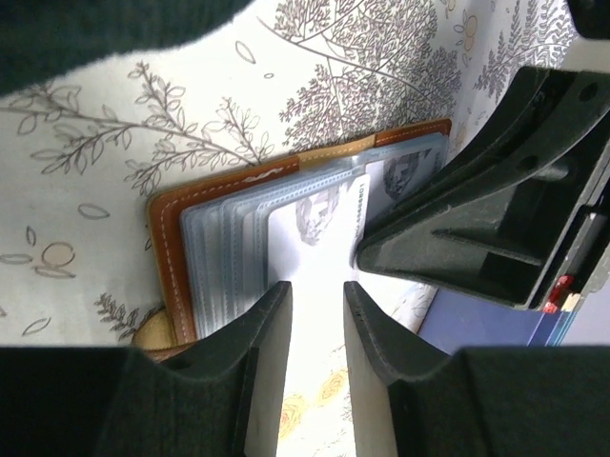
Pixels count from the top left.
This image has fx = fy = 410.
between the spot at 377,427 and the spot at 101,320 which is further from camera
spot at 101,320
between the spot at 604,123 and the spot at 60,269 which is further from camera
spot at 604,123
between the spot at 308,407 and the spot at 493,267 which is further from camera
spot at 308,407
Any idea how far the spot at 493,267 is from the spot at 60,269 (cm)? Digits only.
16.9
Tell me the distance between the camera and the spot at 351,74. [cm] Digits only.
15.5
Quick check: how far is the spot at 308,407 from the spot at 101,320 (cm)? Digits only.
15.2
